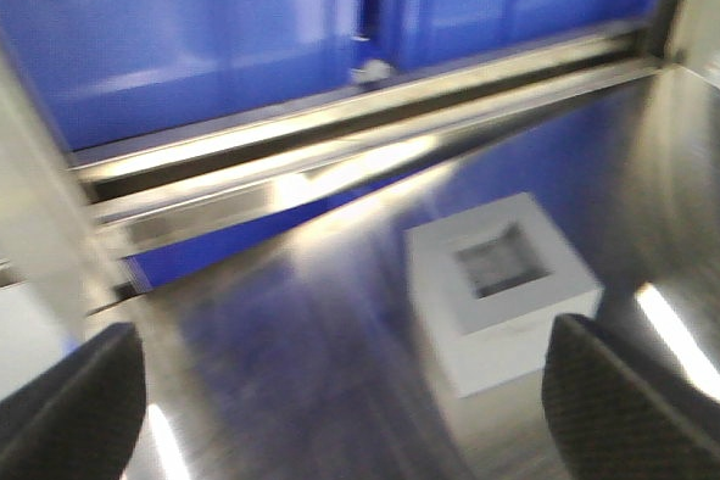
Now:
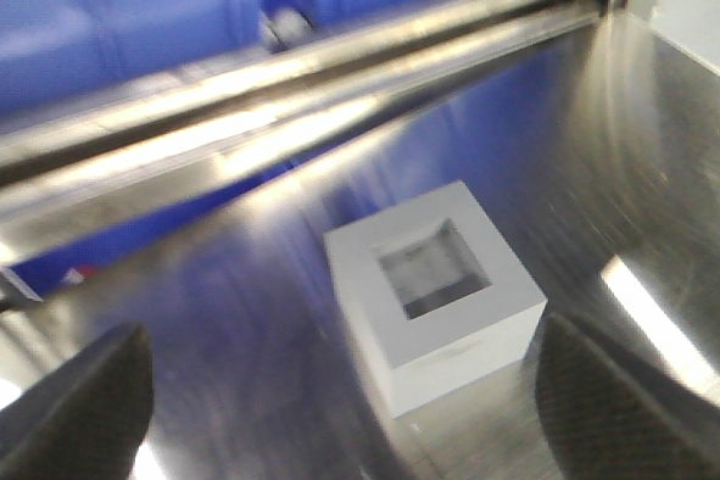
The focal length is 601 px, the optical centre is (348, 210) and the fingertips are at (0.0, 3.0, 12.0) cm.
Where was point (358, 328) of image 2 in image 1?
[429, 312]
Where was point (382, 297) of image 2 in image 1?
[455, 280]
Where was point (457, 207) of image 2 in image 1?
[523, 212]
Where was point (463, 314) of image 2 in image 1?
[526, 297]
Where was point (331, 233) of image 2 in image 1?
[412, 230]
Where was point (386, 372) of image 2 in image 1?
[455, 341]
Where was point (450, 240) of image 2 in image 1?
[515, 242]
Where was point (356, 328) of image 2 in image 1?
[426, 313]
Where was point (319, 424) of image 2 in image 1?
[390, 399]
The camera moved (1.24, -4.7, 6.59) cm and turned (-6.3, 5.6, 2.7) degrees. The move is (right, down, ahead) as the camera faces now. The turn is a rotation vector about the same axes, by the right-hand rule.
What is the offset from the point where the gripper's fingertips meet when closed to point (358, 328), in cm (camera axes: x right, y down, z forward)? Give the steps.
Match in image 1: (429, 312)
Lens distortion: small
Corrected for the turn = (429, 312) rotated by (6.3, -5.6, -2.7) degrees = (372, 242)
Disparity in y = 242 - 328 = -86 px
Pixels from centre = 242 - 210 = 32 px
Depth = (focal length × move down - pixels from centre × move ahead) / disparity = (601 × (-4.7) - 32 × 6.59) / (-86) = (-2824.7 - 210.88) / (-86) = -3035.58 / (-86) = 35.3 cm
Right of the camera = (x - centre x) × depth / focal length = (358 - 348) × 35.3 / 601 = 0.6 cm
Down from the camera = (y - centre y) × depth / focal length = (328 - 210) × 35.3 / 601 = 6.9 cm
Offset = (right, down, depth) - fingertips = (0.6, 6.9, 35.3) - (0.0, 3.0, 12.0) = (0.6, 3.9, 23.3) cm
Between the fingers? no
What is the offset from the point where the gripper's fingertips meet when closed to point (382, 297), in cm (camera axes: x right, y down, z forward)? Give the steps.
Match in image 1: (455, 280)
Lens distortion: small
Corrected for the turn = (455, 280) rotated by (6.3, -5.6, -2.7) degrees = (396, 209)
Disparity in y = 209 - 297 = -88 px
Pixels from centre = 209 - 210 = -1 px
Depth = (focal length × move down - pixels from centre × move ahead) / disparity = (601 × (-4.7) - (-1) × 6.59) / (-88) = (-2824.7 - (-6.59)) / (-88) = -2818.11 / (-88) = 32.0 cm
Right of the camera = (x - centre x) × depth / focal length = (382 - 348) × 32.0 / 601 = 1.8 cm
Down from the camera = (y - centre y) × depth / focal length = (297 - 210) × 32.0 / 601 = 4.6 cm
Offset = (right, down, depth) - fingertips = (1.8, 4.6, 32.0) - (0.0, 3.0, 12.0) = (1.8, 1.6, 20.0) cm
Between the fingers? no
